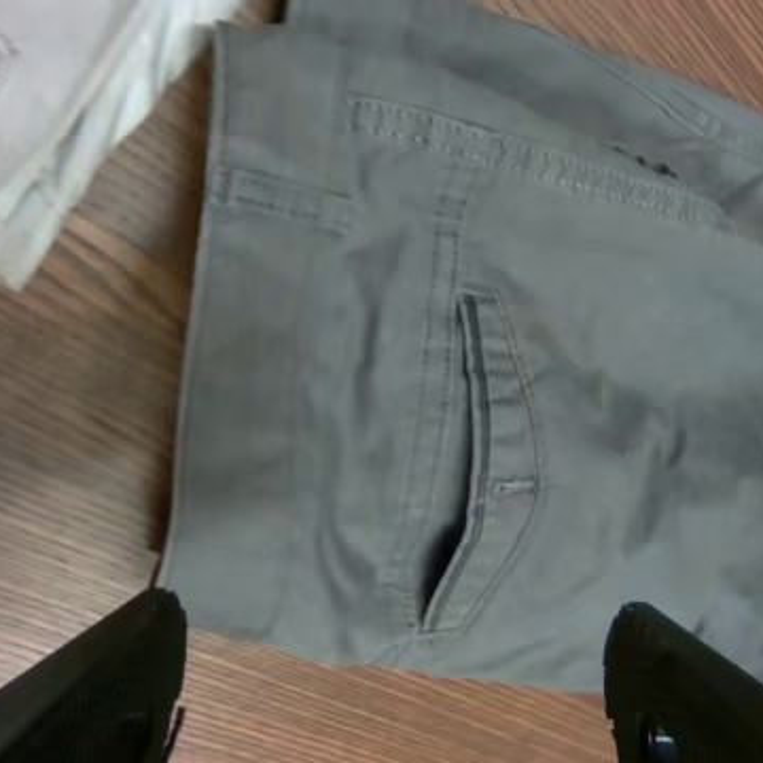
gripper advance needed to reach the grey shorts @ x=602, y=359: 182mm
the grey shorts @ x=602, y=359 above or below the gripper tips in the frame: above
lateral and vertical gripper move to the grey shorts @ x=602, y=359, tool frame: 81mm right, 41mm down
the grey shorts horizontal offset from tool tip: 81mm right
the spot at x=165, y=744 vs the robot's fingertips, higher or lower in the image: lower
